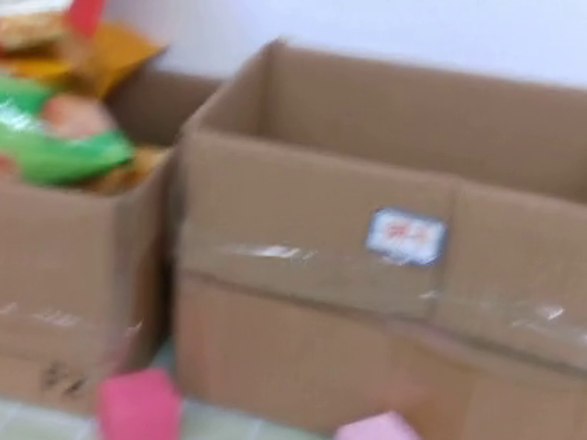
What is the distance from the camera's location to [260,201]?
0.46m

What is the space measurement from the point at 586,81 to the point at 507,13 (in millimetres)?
67

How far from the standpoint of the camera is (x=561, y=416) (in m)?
0.48

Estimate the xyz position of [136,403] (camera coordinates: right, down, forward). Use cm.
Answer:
(-8.2, 9.6, 48.6)

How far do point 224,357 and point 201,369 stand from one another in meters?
0.02

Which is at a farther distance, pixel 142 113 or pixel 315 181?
pixel 142 113

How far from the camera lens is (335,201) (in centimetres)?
45.1

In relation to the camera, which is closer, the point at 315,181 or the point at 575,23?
the point at 315,181

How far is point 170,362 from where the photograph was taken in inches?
21.77

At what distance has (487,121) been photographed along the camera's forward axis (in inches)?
23.40

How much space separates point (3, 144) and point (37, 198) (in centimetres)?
5.7

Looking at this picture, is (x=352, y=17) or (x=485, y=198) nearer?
(x=485, y=198)

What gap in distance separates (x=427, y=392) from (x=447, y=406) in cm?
1.3

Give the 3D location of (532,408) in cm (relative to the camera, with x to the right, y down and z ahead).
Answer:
(12.2, 9.6, 48.2)

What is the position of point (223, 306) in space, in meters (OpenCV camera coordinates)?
(-0.038, 0.047, 0.499)

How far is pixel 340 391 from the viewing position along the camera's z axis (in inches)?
19.99

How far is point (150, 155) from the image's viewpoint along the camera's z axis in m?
0.53

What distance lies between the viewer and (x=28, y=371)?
51.9 centimetres

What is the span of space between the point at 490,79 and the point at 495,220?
17.6 cm

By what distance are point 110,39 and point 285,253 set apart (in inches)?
9.35

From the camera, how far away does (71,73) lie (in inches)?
21.41
